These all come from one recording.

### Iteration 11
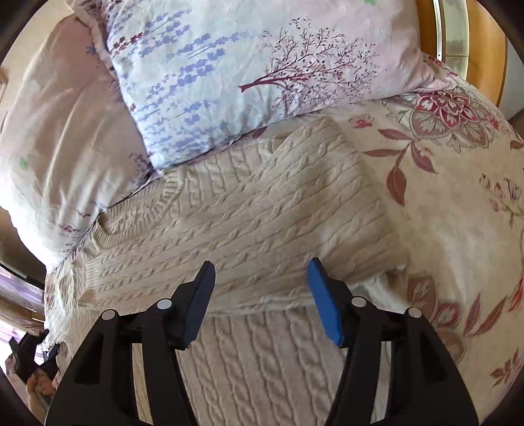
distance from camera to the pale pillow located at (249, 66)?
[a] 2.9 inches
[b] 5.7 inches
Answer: [b]
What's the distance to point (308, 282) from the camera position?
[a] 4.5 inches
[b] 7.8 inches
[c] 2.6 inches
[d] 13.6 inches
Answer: [a]

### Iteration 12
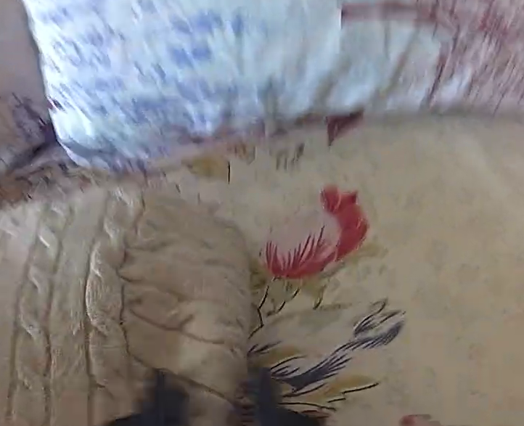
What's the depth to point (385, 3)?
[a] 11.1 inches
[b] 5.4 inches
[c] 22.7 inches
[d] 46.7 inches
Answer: [b]
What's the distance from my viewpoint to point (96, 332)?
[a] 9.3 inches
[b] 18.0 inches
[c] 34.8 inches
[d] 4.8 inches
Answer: [d]
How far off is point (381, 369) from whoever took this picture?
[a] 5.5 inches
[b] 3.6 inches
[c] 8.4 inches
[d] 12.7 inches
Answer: [a]
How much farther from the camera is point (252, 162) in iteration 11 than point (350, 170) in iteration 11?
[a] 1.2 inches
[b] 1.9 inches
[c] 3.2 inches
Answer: [b]
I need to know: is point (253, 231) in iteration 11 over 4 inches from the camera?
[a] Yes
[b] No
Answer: [a]
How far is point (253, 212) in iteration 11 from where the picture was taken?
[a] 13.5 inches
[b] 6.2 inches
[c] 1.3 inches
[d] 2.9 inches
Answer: [b]
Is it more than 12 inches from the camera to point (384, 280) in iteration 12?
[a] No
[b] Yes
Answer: [a]
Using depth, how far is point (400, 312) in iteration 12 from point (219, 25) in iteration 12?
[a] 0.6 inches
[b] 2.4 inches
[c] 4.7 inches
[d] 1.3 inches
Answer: [c]
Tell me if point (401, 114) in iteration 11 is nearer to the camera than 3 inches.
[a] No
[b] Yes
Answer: [a]
